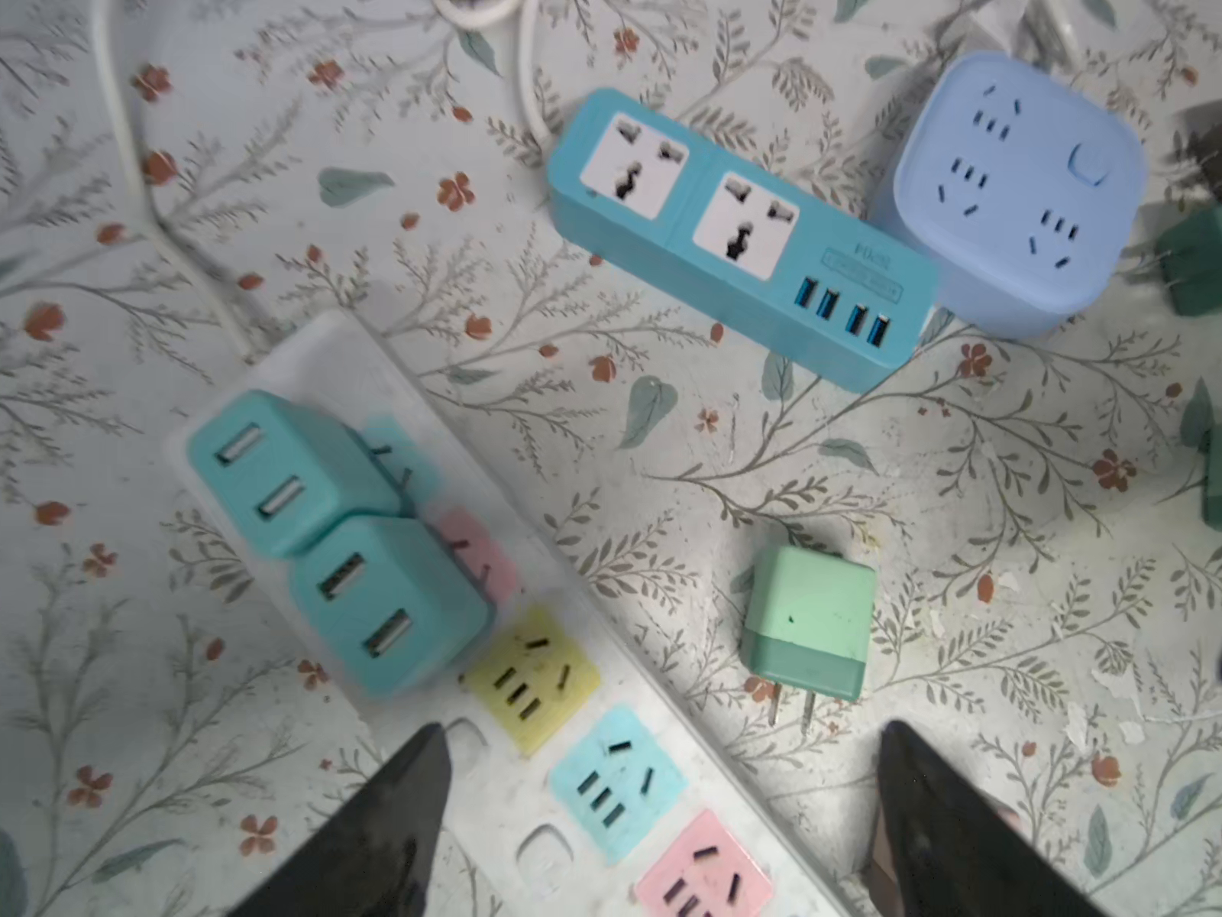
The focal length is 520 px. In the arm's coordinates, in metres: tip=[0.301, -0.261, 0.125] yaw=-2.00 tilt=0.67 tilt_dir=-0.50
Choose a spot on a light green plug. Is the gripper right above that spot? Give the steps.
Light green plug: pixel (808, 623)
Where the gripper would land: (644, 671)
Offset right in the image: about 0.060 m
Offset up in the image: about 0.014 m
Image right, in the arm's axes = (cos(yaw), sin(yaw)) = (cos(-2.00), sin(-2.00)) = (-0.416, -0.909)
Image up, in the arm's axes = (-sin(yaw), cos(yaw)) = (0.909, -0.416)
Move = offset right * image right + offset up * image up = 0.060 * (-0.416, -0.909) + 0.014 * (0.909, -0.416) = (-0.012, -0.060) m
Target = tip + move = (0.301, -0.261) + (-0.012, -0.060) = (0.289, -0.321) m
Distance to move = sqrt((-0.012)^2 + (-0.060)^2) = 0.061 m
Lined up (within 0.02 m)? 0.061 >= 0.02, so no
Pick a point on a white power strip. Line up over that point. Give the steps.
White power strip: pixel (341, 348)
Where the gripper would land: (644, 671)
Offset right in the image: about -0.109 m
Offset up in the image: about 0.106 m
Image right, in the arm's axes = (cos(yaw), sin(yaw)) = (cos(-2.00), sin(-2.00)) = (-0.416, -0.909)
Image up, in the arm's axes = (-sin(yaw), cos(yaw)) = (0.909, -0.416)
Move = offset right * image right + offset up * image up = -0.109 * (-0.416, -0.909) + 0.106 * (0.909, -0.416) = (0.142, 0.055) m
Target = tip + move = (0.301, -0.261) + (0.142, 0.055) = (0.443, -0.206) m
Distance to move = sqrt(0.142^2 + 0.055^2) = 0.152 m
Lined up to begin with (within 0.02 m)? 0.152 >= 0.02, so no
